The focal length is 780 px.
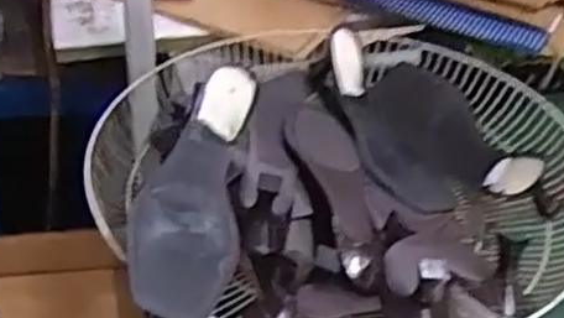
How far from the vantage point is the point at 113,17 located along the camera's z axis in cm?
100.0

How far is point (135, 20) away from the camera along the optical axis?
94.3 cm

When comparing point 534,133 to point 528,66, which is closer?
point 534,133

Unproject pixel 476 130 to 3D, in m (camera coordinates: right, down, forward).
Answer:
(0.195, -0.028, 0.798)

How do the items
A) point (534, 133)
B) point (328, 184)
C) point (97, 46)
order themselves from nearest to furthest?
point (328, 184)
point (534, 133)
point (97, 46)

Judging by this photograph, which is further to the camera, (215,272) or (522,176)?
(522,176)

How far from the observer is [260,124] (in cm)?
73.0

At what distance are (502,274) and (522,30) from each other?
44.5 centimetres

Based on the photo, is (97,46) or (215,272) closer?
(215,272)

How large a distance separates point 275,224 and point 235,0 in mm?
481

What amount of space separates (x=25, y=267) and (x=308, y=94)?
406 millimetres

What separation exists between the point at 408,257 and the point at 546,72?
48.6 centimetres

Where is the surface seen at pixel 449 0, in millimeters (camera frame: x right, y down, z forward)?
(204, -193, 983)

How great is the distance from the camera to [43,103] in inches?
41.64

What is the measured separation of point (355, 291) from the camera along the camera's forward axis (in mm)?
589

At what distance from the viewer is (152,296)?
532mm

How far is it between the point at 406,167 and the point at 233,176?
0.173 metres

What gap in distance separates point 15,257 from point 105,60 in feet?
0.861

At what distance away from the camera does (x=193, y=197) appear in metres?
0.606

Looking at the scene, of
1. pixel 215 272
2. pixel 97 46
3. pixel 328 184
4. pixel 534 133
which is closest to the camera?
pixel 215 272

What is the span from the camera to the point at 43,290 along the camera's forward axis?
0.930 m

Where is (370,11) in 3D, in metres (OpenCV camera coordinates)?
(0.109, -0.182, 0.992)

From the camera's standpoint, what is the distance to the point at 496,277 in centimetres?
58.8
